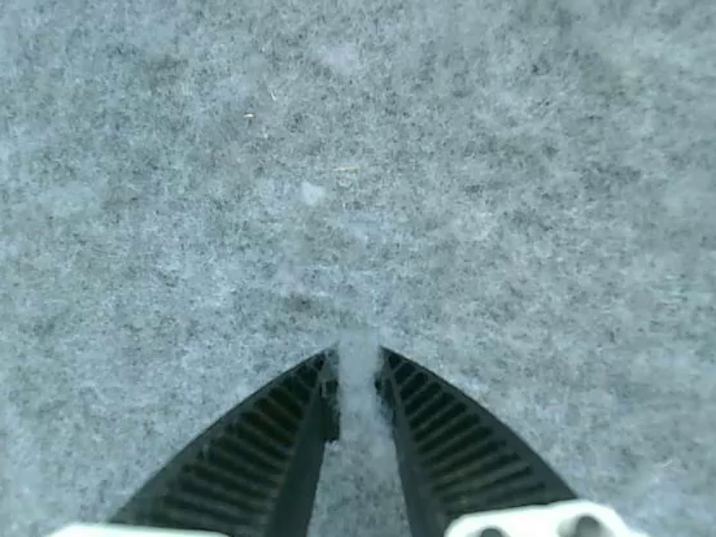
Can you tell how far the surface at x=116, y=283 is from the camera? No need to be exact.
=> About 15 centimetres.
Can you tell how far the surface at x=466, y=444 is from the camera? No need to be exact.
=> About 10 centimetres.
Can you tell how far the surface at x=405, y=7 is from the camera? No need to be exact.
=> About 14 centimetres.
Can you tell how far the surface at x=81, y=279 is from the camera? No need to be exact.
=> About 15 centimetres.
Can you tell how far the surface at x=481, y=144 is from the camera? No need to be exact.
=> About 13 centimetres.
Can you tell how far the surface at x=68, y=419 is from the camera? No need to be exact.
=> About 15 centimetres.
